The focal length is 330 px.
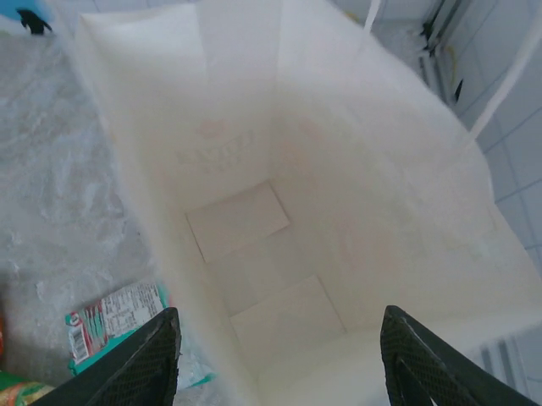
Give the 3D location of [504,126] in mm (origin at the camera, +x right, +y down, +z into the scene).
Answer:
(283, -95, 403)

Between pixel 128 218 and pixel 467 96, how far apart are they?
0.50m

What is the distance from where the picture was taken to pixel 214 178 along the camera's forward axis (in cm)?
35.0

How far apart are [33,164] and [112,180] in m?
0.11

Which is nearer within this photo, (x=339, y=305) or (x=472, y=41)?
(x=339, y=305)

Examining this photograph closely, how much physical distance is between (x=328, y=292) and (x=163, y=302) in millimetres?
178

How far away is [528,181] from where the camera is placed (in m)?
0.37

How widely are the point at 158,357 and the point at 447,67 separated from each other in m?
0.57

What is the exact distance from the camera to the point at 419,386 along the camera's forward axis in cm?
7.2

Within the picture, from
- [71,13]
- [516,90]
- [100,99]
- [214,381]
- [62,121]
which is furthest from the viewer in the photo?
[71,13]

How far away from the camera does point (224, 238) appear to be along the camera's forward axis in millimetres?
395

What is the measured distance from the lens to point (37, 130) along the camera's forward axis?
1.468 ft

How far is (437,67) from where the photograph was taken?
1.615 feet

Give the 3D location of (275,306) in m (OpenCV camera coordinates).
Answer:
(0.002, 0.115, 0.369)

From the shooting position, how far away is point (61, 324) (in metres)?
0.37

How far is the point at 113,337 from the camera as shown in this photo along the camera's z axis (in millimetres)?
328

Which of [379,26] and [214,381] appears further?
[379,26]
